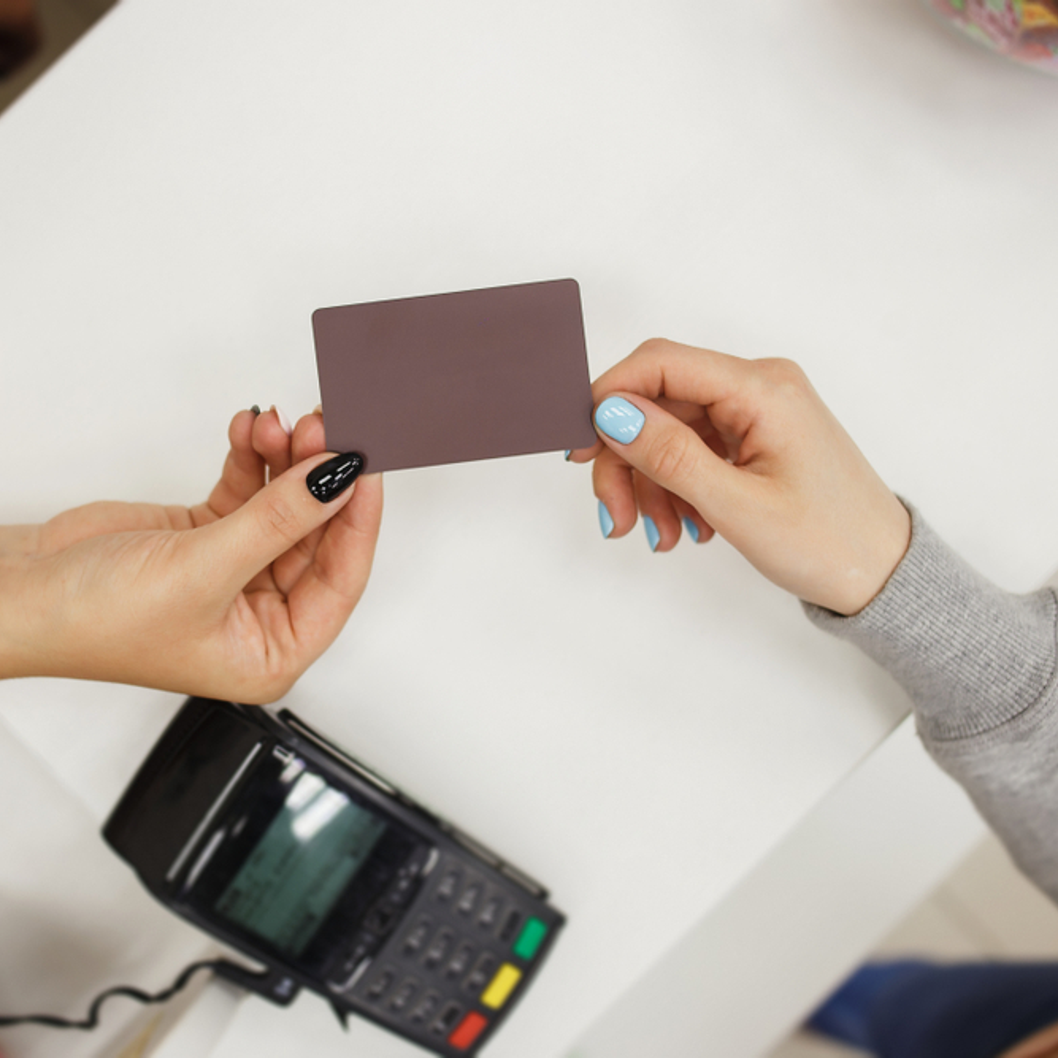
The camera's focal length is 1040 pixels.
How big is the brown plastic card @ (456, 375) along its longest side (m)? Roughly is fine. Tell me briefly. The object referred to as the brown plastic card @ (456, 375) is roughly 0.08 m long.
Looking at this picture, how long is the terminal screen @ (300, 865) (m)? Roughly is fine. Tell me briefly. Along its longest axis, the terminal screen @ (300, 865) measures 0.06 m.
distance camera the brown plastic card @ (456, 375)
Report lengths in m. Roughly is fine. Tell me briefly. In this image, the depth of the brown plastic card @ (456, 375) is roughly 0.33 m.
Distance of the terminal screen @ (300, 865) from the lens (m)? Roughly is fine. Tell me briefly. The terminal screen @ (300, 865) sits 0.36 m from the camera.
